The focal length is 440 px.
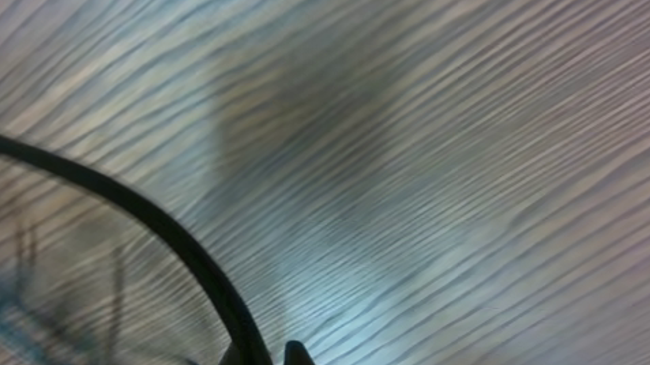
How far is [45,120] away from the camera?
18.0cm

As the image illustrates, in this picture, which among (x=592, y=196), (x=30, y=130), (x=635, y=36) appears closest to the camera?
(x=30, y=130)

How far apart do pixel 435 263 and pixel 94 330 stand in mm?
176

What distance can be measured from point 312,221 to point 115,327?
0.380 ft

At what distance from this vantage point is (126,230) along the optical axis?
19.9 cm

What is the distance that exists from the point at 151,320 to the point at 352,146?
0.133m

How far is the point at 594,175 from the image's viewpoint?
0.220 metres

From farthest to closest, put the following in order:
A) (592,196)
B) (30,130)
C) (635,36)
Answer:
(592,196) → (635,36) → (30,130)

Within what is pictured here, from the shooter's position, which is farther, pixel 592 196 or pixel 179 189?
pixel 592 196

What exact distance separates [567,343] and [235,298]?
0.596 feet

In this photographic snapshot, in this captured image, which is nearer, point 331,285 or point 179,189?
point 179,189

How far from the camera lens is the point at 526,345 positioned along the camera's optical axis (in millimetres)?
247

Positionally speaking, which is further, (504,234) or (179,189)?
(504,234)

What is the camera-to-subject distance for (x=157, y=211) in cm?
19.9

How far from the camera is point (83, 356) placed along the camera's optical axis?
21.7cm

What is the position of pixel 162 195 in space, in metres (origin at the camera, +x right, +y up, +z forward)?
(-0.074, -0.006, 0.196)

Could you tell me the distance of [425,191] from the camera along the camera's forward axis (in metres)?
0.212

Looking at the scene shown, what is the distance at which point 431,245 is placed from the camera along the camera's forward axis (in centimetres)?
22.1

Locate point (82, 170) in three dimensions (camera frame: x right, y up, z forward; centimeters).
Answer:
(-10.9, 0.5, 18.9)

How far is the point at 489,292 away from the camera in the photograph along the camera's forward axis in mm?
234

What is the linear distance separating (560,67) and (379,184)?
9.1 cm

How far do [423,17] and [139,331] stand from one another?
0.200 m

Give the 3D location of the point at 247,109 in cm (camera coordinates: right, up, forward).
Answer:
(-3.4, 3.1, 19.0)
